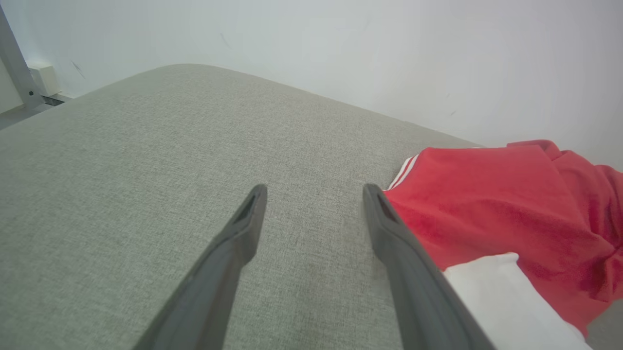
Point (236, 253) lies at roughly 7.9 cm from the camera.
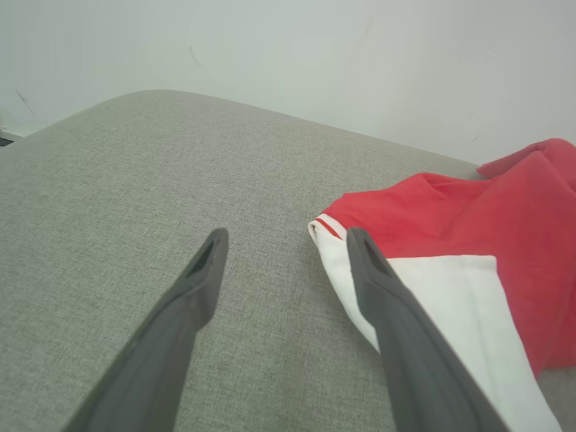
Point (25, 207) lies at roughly 20.5 cm from the camera.
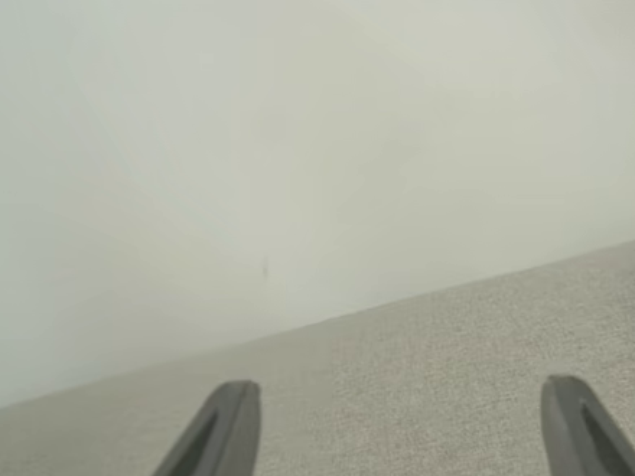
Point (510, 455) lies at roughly 25.5 cm from the camera.
